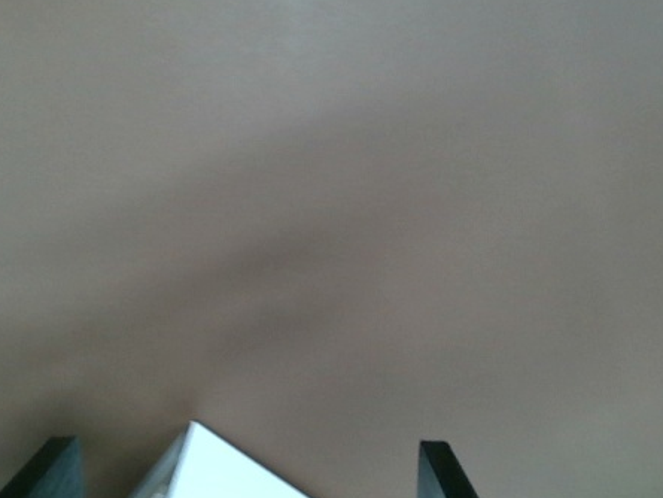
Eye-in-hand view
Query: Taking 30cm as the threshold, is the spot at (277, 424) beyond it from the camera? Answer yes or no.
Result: Yes.
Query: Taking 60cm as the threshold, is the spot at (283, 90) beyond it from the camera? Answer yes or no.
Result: No.
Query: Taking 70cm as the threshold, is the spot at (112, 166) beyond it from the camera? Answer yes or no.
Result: No.
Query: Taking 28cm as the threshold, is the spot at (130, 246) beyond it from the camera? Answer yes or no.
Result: Yes.
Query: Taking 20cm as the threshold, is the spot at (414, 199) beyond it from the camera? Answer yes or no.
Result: Yes.
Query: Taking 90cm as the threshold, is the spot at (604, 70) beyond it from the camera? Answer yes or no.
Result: No.
